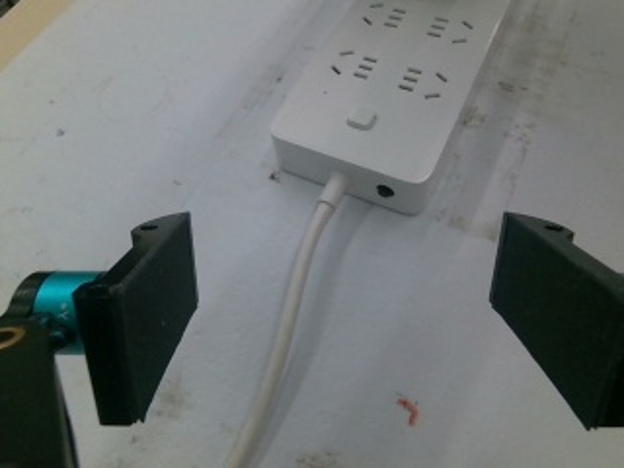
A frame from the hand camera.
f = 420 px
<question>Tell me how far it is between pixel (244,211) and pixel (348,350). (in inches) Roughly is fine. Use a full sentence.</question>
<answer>The actual distance between pixel (244,211) and pixel (348,350) is close to 4 inches.</answer>
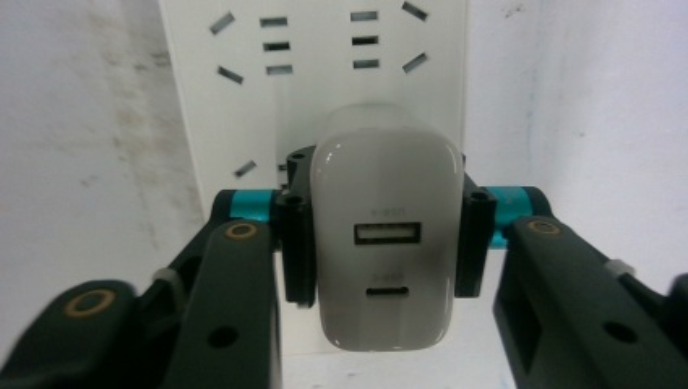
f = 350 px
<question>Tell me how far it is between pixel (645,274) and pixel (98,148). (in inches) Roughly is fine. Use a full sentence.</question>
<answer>The actual distance between pixel (645,274) and pixel (98,148) is close to 10 inches.</answer>
